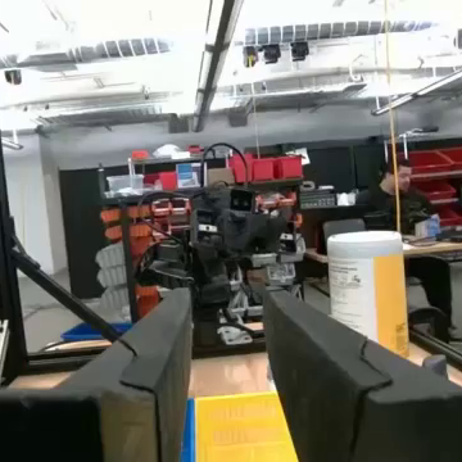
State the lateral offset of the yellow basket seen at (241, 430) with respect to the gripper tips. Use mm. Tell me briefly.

Should be 54 mm right.

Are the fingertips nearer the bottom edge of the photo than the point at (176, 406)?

No.

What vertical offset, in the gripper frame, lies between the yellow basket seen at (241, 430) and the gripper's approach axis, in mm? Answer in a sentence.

I'd say 323 mm down.

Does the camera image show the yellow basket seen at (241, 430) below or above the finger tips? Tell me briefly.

The yellow basket seen at (241, 430) appears below the finger tips in the camera image.

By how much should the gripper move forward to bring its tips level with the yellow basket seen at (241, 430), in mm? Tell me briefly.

The yellow basket seen at (241, 430): 269 mm.

